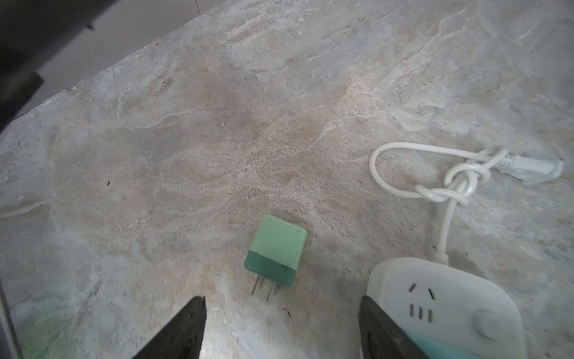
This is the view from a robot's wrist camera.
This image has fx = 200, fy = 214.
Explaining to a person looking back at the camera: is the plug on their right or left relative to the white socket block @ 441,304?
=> Right
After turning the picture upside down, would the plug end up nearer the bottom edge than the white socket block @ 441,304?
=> Yes
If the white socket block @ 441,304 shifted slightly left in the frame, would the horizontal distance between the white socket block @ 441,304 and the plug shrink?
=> Yes
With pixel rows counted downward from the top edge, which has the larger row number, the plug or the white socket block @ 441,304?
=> The white socket block
